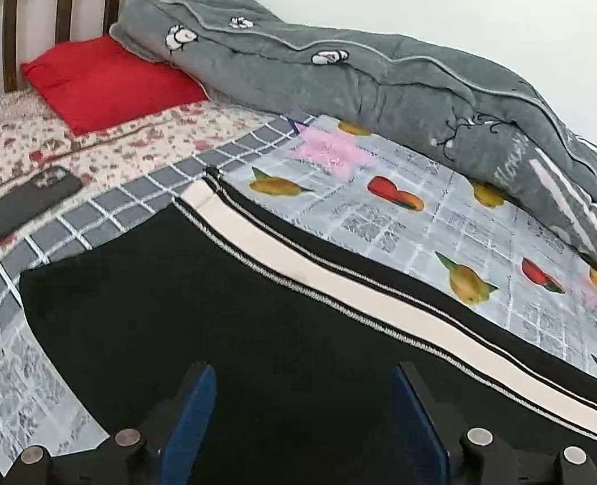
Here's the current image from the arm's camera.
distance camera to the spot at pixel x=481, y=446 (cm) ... 6.2
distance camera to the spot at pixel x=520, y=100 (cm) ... 46.5
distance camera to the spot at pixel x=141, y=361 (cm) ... 18.7
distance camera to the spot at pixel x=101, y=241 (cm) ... 27.3
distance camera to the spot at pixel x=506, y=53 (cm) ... 61.6
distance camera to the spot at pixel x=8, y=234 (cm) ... 25.7
